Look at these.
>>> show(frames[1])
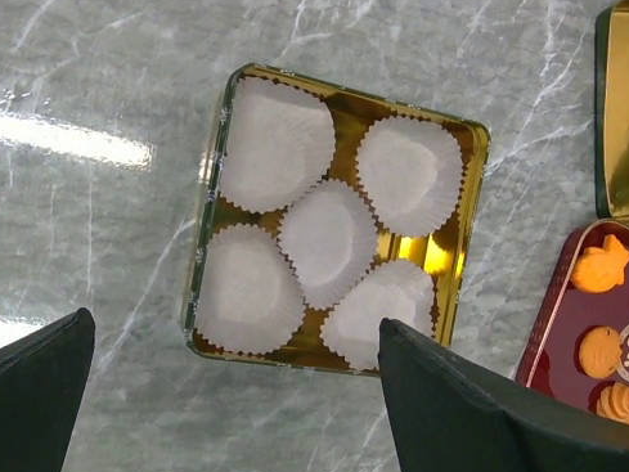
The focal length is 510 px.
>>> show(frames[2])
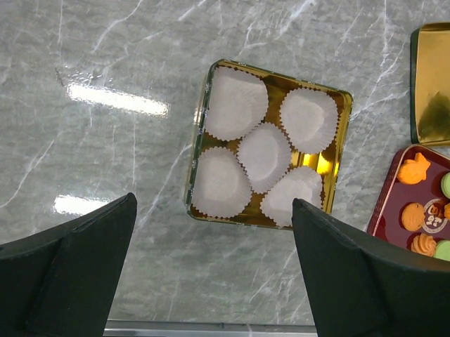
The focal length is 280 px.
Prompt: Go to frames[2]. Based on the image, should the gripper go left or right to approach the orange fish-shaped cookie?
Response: right

